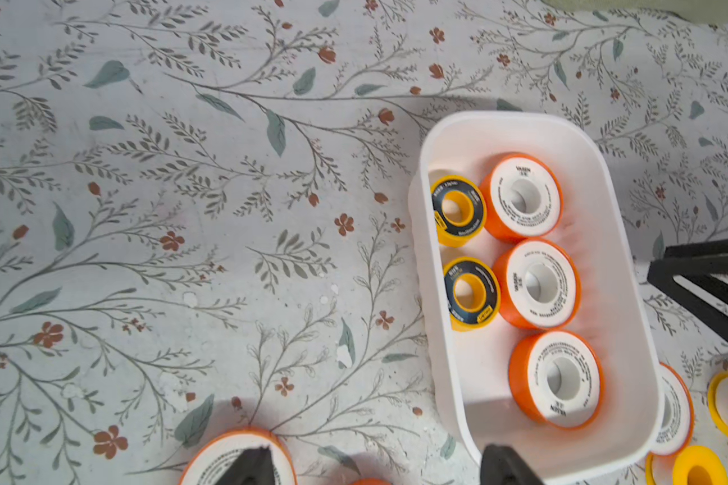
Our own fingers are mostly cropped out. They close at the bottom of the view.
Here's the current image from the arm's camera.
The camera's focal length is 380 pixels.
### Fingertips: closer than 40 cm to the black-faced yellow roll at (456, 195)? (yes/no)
yes

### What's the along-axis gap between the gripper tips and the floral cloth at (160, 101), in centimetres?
About 24.7 cm along the axis.

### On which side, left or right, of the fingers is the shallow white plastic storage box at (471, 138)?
The answer is right.

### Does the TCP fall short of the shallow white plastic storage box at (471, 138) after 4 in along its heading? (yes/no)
yes

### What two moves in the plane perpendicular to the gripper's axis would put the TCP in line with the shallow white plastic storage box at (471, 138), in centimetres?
It's 6.8 cm right and 2.8 cm up in the gripper's frame.

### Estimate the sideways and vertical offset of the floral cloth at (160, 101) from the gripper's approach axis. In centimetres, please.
The in-plane displacement from the gripper axis to the floral cloth at (160, 101) amounts to 17.4 cm left and 5.5 cm up.

